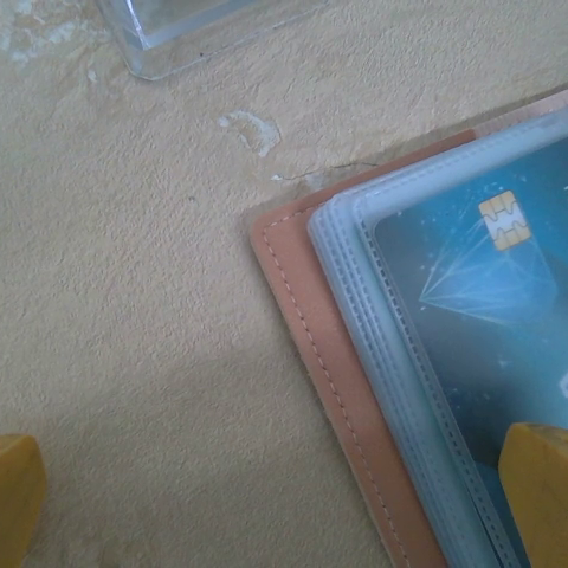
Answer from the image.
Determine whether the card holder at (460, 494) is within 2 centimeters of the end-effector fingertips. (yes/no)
No.
